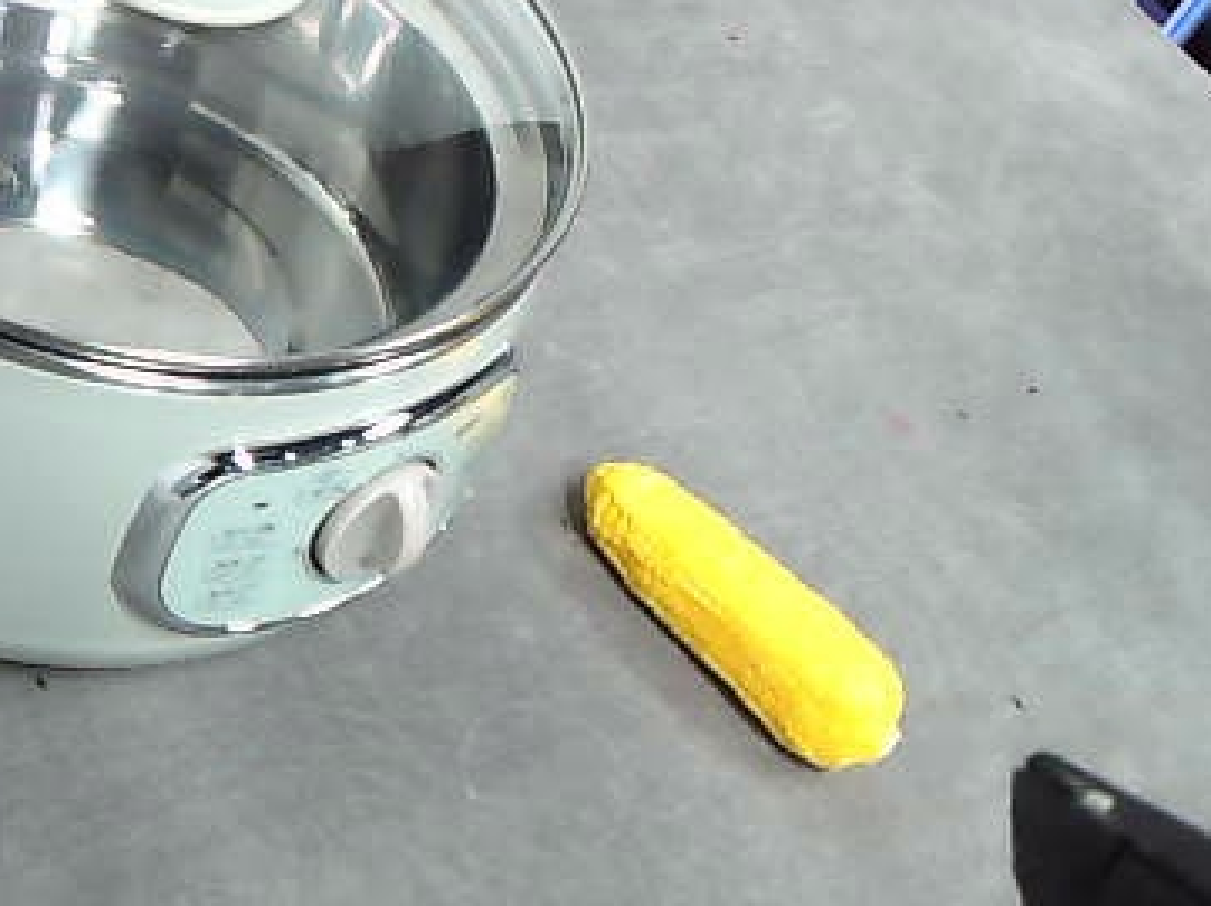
**Question:** Would the stubby yellow corn cob take up less room on the table than the pot @ (95,166)?
**Answer:** yes

**Question:** A tally swapped the sizes of the two items. Which item, the pot @ (95,166) or the stubby yellow corn cob, did it record as the large one?
**Answer:** the stubby yellow corn cob

